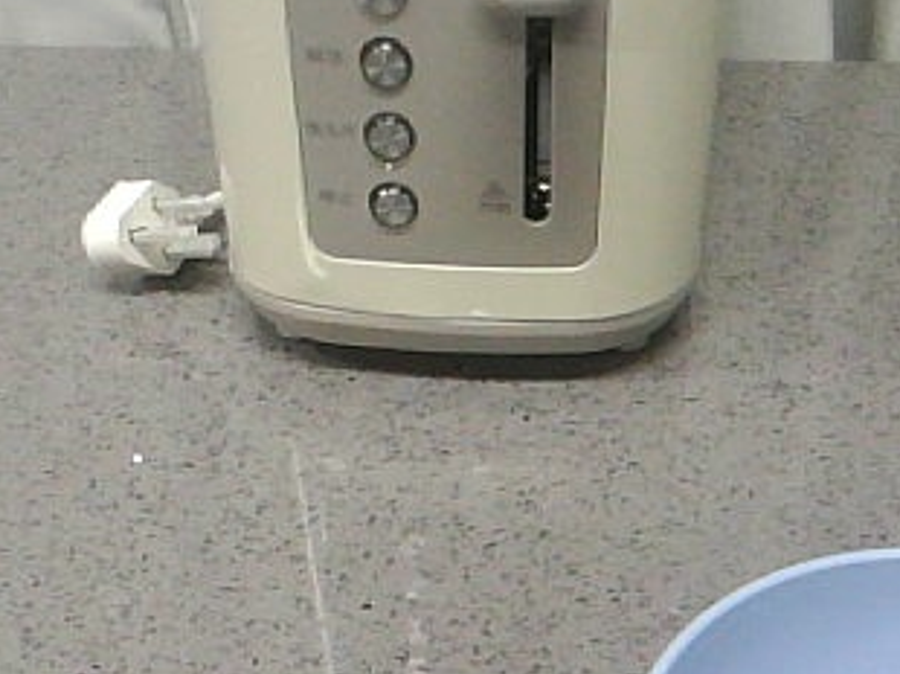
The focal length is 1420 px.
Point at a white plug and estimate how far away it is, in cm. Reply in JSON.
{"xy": [146, 228], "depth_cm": 47.1}
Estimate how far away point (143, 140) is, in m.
0.572
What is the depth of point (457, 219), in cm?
40.2
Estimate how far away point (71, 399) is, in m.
0.438
